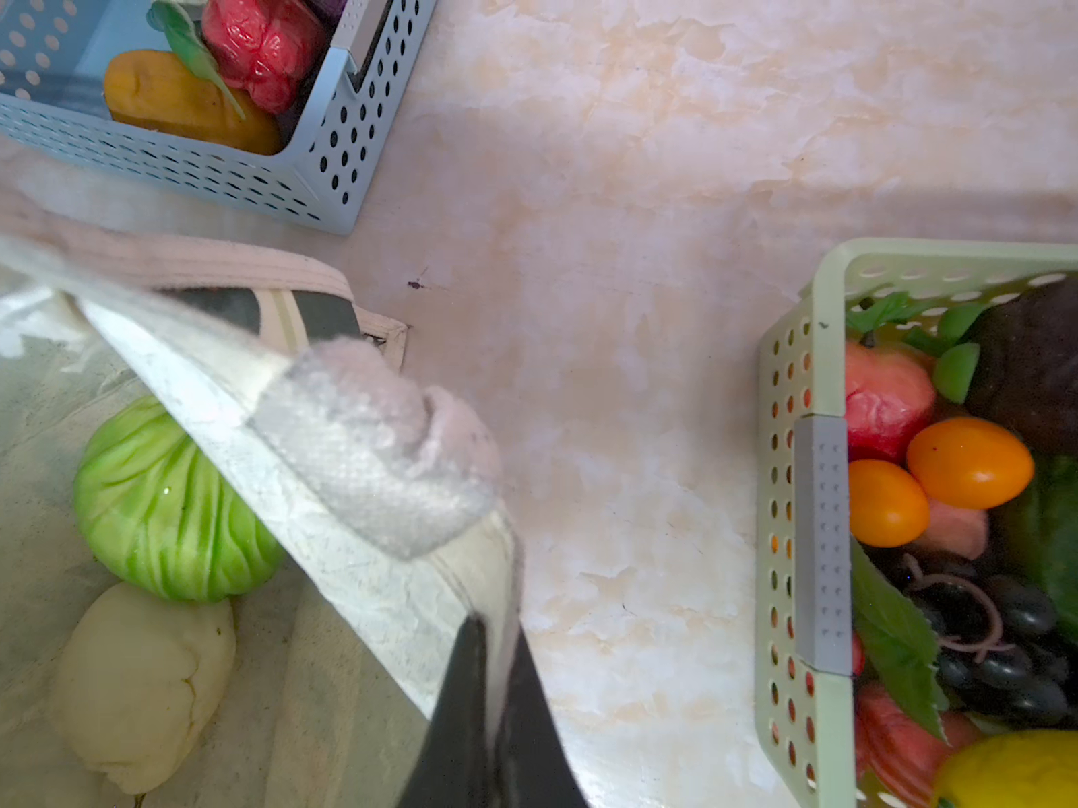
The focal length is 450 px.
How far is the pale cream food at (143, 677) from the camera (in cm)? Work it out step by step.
Physical size ≈ 6.6 cm
Opposite edges: (71, 636), (211, 716)
Size in pixels = √((211 − 71)² + (716 − 636)²) = 161 px
Distance from the camera = focal length × physical size ÷ size in pixels = 450 × 6.6 ÷ 161 = 18.4 cm
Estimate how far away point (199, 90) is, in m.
0.25
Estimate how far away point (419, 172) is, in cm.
29.7
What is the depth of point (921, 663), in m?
0.15
